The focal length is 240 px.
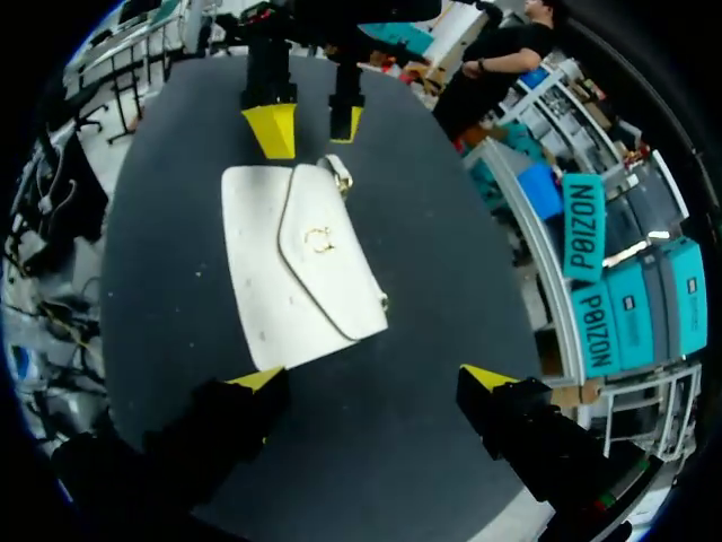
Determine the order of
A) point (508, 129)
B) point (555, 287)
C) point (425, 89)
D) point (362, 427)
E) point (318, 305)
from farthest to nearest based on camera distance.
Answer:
1. point (425, 89)
2. point (508, 129)
3. point (555, 287)
4. point (362, 427)
5. point (318, 305)

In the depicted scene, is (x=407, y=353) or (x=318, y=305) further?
(x=407, y=353)

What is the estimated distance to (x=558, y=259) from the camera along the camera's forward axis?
25.89 inches

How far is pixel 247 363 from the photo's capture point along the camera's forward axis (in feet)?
0.67

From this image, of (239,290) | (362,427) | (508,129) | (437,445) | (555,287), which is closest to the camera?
(239,290)

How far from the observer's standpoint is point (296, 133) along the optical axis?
31.8 centimetres

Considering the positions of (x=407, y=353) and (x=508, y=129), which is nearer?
(x=407, y=353)

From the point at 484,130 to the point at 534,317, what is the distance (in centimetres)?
156.3

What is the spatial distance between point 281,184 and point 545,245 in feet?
2.70

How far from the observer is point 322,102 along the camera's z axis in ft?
1.22

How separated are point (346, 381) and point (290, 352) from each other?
89 mm

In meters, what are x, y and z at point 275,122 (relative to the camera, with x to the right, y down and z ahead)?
(-0.053, -0.087, 0.102)

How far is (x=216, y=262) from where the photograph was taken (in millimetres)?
216

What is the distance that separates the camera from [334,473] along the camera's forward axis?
0.645 ft

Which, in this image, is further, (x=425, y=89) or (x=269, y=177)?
(x=425, y=89)

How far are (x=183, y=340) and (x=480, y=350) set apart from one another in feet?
1.29

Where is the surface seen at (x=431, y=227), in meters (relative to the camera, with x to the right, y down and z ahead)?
(0.093, -0.086, 0.372)

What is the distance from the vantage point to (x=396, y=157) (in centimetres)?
39.7

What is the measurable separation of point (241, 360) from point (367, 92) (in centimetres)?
61.2

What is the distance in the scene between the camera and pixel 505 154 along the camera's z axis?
2.517 ft

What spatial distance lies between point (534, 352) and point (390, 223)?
403mm

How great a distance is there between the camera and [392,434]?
0.787 feet

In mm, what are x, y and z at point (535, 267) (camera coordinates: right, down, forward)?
(887, -77, 1097)
